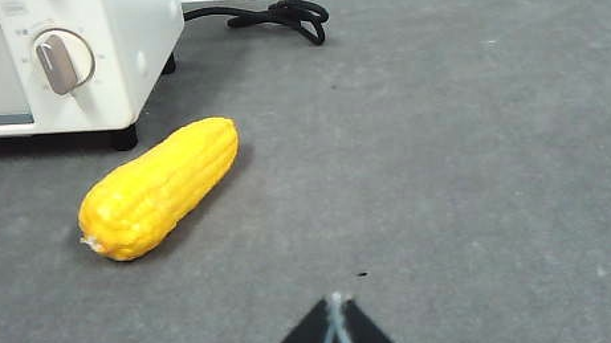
> For a two-finger grasp, how wide is the bumpy yellow corn cob, in m? Answer in a sentence.
The span of the bumpy yellow corn cob from edge to edge is 0.042m.
> what is distance between the bumpy yellow corn cob at pixel [159, 186] and the oven at pixel [39, 0]
Measure in m. Answer in a sentence.
A string stretched from the bumpy yellow corn cob to the oven would measure 0.135m.
